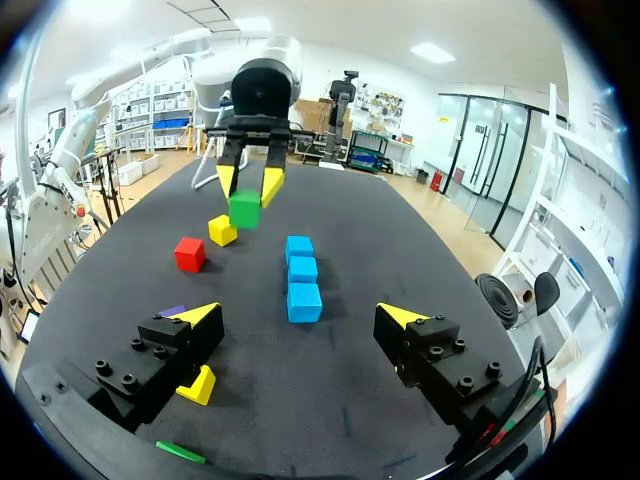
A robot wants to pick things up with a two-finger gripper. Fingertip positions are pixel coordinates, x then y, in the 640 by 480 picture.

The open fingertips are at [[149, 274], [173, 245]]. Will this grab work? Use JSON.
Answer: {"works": false, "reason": "misses"}

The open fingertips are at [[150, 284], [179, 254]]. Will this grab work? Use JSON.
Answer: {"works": false, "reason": "finger_hits_object"}

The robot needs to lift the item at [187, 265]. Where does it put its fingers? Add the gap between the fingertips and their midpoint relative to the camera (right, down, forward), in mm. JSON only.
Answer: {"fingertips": [[173, 264], [209, 253]], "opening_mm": 52, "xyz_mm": [-147, 34, 241]}

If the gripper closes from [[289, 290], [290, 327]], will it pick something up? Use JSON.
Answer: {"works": true}

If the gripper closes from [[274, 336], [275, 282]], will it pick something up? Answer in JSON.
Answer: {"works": false, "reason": "slips"}

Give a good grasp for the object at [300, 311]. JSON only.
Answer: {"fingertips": [[277, 307], [325, 307]]}

